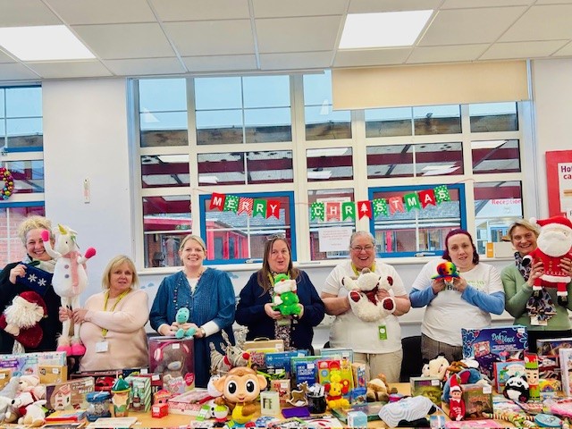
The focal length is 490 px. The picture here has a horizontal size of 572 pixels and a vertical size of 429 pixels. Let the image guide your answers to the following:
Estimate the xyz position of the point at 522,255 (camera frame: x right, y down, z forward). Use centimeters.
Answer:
(160, 27, 331)

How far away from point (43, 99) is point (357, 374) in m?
3.78

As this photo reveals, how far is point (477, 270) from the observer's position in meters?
3.18

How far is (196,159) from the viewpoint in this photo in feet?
15.7

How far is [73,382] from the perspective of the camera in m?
2.43

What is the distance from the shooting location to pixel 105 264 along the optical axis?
439 cm

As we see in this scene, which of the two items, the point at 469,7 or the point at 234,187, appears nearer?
the point at 469,7

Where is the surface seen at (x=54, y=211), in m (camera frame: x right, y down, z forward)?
(-2.09, -0.03, 4.44)

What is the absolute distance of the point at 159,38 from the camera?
3.68 metres

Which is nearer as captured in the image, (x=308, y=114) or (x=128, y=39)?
(x=128, y=39)

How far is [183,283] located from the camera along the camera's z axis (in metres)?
3.15

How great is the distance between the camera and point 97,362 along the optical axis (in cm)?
289

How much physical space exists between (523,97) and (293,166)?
2.24 meters

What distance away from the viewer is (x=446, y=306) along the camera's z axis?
3.13 meters

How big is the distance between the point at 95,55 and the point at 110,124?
70 cm

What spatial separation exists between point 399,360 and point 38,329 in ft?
7.57

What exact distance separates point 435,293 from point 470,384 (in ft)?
3.25

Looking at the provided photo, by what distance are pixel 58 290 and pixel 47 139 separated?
6.58 ft

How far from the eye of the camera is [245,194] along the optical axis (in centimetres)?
476

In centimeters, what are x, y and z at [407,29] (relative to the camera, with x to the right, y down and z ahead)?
(92, -140, 372)
